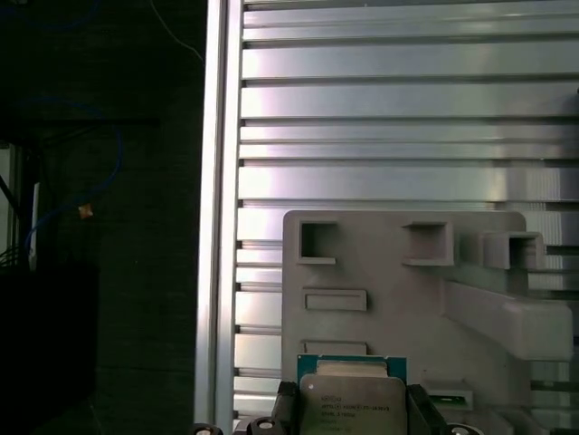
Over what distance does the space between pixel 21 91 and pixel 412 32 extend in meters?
1.576

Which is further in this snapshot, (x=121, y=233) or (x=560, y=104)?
(x=121, y=233)

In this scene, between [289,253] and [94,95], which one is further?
[94,95]

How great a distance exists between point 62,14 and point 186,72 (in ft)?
1.832

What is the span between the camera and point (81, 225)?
1318 mm

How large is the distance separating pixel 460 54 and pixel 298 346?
0.311 m

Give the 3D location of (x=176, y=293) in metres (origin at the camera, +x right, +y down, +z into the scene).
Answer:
(-0.410, 0.255, 1.298)

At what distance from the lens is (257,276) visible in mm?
336

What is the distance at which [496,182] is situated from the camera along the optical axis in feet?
1.092

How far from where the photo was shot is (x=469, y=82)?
33.4 cm

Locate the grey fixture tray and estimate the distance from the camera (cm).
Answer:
[398, 290], 33.1 cm

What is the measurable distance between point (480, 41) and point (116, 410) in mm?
1526

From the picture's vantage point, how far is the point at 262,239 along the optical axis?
1.106 feet

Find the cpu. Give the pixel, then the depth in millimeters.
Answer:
(351,404), 143 millimeters

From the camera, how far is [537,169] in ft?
1.082

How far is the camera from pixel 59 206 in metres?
1.322

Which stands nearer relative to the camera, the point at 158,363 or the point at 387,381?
the point at 387,381

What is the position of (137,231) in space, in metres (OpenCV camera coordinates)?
(-0.561, 0.032, 1.312)

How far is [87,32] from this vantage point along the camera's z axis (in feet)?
4.472
